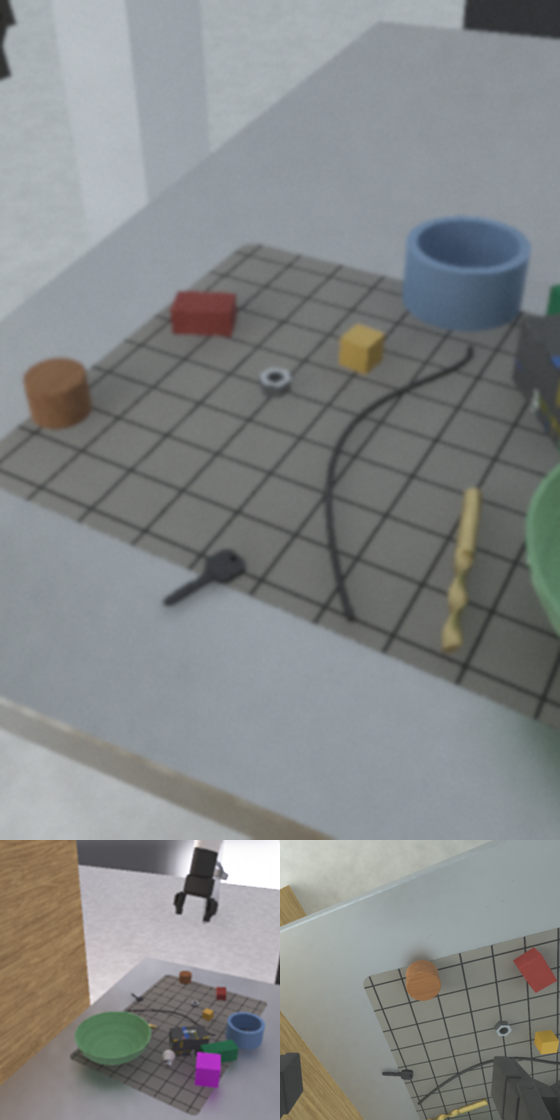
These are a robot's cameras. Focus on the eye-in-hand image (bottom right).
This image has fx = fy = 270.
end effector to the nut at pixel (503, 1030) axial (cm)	23.2
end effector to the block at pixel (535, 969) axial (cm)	18.4
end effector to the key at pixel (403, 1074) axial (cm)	25.1
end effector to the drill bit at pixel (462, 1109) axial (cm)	27.7
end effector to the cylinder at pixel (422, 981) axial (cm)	17.2
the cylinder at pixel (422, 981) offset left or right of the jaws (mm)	18 to the right
